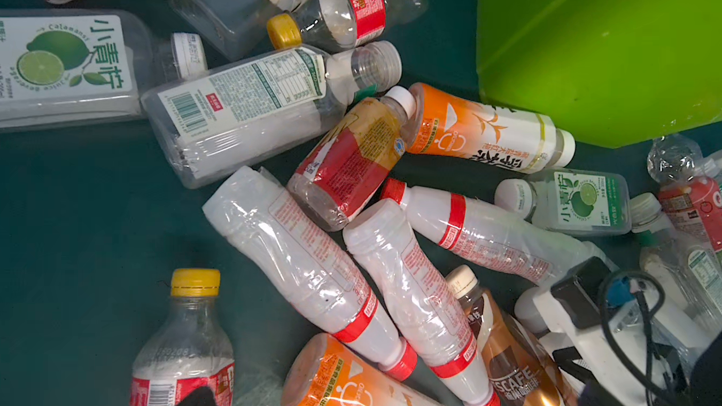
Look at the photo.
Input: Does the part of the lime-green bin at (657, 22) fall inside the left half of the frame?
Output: no
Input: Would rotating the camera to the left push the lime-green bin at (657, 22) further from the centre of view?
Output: yes
